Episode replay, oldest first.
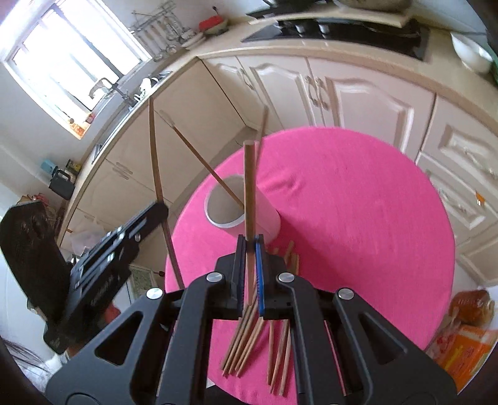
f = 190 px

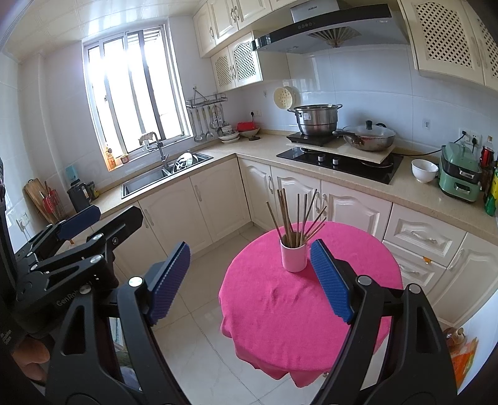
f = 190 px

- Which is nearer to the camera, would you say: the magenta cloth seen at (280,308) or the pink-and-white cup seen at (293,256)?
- the magenta cloth
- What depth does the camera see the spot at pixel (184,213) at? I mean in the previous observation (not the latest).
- 435 millimeters
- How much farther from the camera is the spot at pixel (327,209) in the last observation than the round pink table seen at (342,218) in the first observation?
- 728 millimeters
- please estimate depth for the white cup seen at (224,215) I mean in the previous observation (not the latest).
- 290 millimeters
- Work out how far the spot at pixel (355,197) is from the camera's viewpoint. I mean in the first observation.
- 285 millimeters
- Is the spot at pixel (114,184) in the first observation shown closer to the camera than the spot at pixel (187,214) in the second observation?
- yes
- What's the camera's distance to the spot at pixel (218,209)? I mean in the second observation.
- 1600 millimeters
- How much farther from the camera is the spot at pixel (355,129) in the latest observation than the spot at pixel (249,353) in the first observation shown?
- 693 millimeters
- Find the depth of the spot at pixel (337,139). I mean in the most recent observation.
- 1125 millimeters
